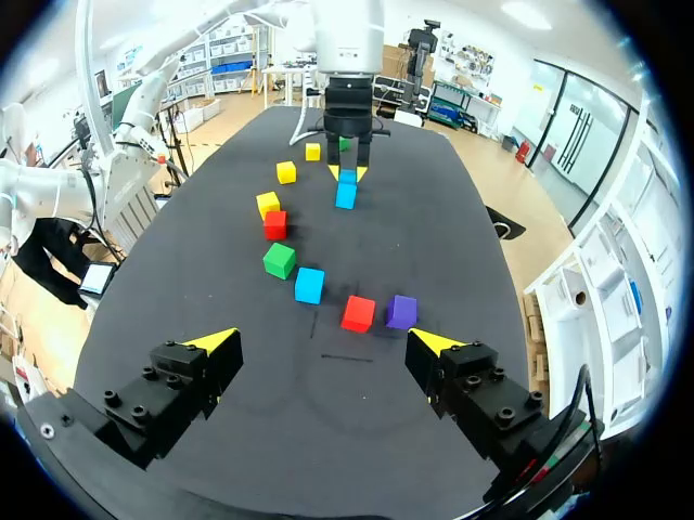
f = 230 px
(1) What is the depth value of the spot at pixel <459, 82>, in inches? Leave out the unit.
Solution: 103
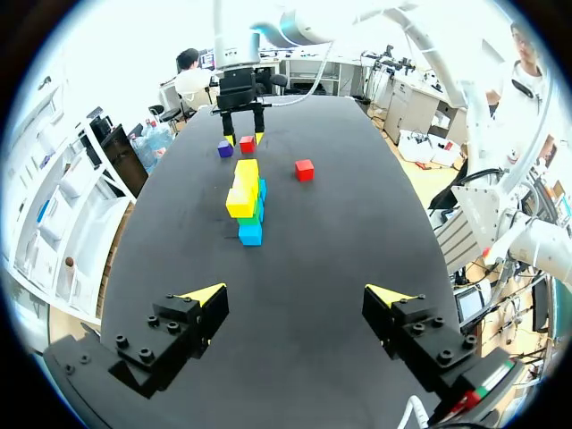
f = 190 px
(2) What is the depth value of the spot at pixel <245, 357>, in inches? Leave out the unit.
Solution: 8
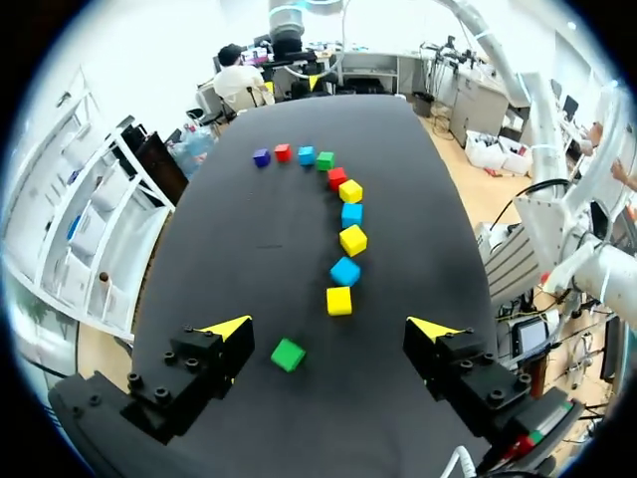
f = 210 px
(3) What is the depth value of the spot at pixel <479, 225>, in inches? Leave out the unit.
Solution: 31
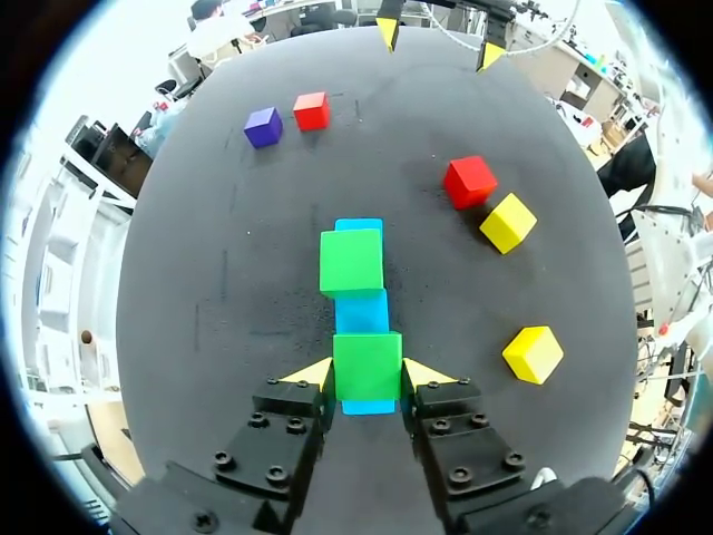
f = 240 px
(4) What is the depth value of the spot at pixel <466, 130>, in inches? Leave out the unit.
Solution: 8
